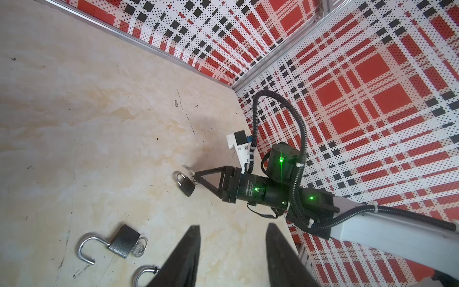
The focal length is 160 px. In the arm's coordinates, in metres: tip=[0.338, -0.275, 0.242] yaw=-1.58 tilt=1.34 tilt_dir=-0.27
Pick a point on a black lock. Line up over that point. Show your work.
Black lock: pixel (187, 185)
Spot straight below the gripper: (100, 276)
Gap right in the picture ~ 0.089 m
Gap up in the picture ~ 0.149 m
Picture right, in the arm's axes = (cos(yaw), sin(yaw)) = (cos(-1.58), sin(-1.58)) = (-0.009, -1.000)
Picture up, in the arm's axes = (-sin(yaw), cos(yaw)) = (1.000, -0.009)
Move = gap right * picture right + gap up * picture up = 0.089 * (-0.009, -1.000) + 0.149 * (1.000, -0.009) = (0.148, -0.090) m
Goal = tip + move = (0.338, -0.275) + (0.148, -0.090) = (0.486, -0.365) m
Length of the move = sqrt(0.148**2 + (-0.090)**2) = 0.173 m
Lined up to begin with (within 0.02 m)? 0.173 >= 0.02, so no
